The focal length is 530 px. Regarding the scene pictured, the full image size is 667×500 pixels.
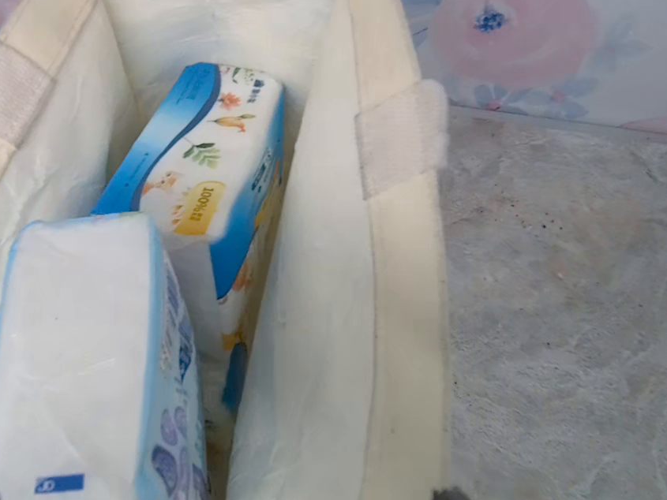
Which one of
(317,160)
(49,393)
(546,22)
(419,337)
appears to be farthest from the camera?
(546,22)

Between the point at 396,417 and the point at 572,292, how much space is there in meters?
0.37

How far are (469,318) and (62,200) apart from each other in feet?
1.16

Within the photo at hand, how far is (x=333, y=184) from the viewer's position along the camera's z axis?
0.25m

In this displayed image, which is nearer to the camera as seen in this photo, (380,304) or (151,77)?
(380,304)

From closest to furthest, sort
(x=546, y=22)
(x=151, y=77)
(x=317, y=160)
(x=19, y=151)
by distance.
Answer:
(x=19, y=151), (x=317, y=160), (x=151, y=77), (x=546, y=22)

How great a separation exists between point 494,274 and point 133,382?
401mm

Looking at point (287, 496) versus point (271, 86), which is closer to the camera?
point (287, 496)

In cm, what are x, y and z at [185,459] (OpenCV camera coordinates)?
(-5.9, 7.6, 20.3)

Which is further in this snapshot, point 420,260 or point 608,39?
point 608,39

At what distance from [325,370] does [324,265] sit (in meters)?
0.04

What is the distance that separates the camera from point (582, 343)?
0.49 m

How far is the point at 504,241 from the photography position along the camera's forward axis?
1.712 ft

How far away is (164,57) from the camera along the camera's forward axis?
294mm

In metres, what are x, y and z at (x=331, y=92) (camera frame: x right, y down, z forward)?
(-0.003, -0.073, 0.263)

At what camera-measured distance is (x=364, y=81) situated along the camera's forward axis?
242mm

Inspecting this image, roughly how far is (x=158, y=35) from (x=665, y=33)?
0.46 metres

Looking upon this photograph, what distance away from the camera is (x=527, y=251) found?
1.706ft

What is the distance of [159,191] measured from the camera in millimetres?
249

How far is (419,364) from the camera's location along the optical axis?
19.0 centimetres

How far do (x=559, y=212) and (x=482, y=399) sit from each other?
0.624ft

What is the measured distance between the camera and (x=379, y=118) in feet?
0.77

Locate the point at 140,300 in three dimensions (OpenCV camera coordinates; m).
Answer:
(-0.066, 0.016, 0.171)
